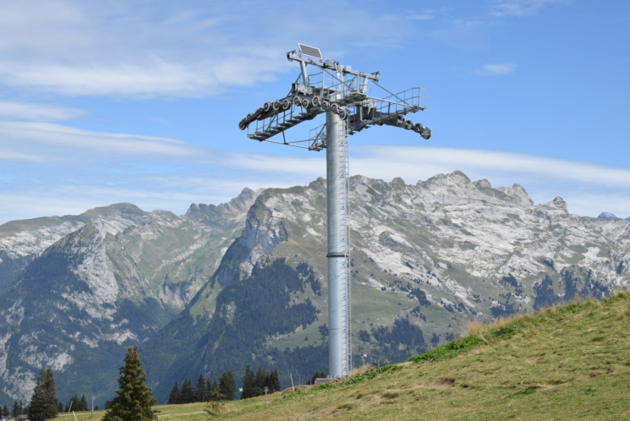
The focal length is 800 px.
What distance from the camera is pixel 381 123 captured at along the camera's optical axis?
6034 centimetres

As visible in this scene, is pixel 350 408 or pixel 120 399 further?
pixel 120 399

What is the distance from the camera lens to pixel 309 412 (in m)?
33.8

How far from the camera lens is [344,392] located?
3748cm

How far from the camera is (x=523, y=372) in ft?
99.8

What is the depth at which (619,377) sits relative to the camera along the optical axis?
26547 mm

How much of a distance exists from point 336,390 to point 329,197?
64.4 feet

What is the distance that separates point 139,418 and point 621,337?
149 ft

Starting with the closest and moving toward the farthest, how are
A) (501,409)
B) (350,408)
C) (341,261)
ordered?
(501,409)
(350,408)
(341,261)

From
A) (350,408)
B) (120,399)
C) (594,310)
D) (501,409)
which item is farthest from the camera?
(120,399)

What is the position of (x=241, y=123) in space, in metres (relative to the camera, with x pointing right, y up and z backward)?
(-5.83, 6.87, -63.18)

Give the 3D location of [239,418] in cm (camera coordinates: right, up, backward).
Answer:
(-357, -988, -3789)

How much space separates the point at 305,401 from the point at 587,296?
1651cm

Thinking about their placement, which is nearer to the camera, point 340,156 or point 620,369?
point 620,369

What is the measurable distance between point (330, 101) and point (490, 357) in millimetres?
26546

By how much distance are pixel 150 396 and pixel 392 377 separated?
124 feet

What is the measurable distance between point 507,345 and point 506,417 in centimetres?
1290

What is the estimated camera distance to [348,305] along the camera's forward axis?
55.0 meters

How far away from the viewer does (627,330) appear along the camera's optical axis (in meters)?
33.2

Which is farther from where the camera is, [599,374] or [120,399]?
[120,399]

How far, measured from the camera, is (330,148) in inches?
2210

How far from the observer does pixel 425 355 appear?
4111 cm

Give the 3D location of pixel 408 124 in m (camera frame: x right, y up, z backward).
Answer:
(7.35, 6.79, -62.96)
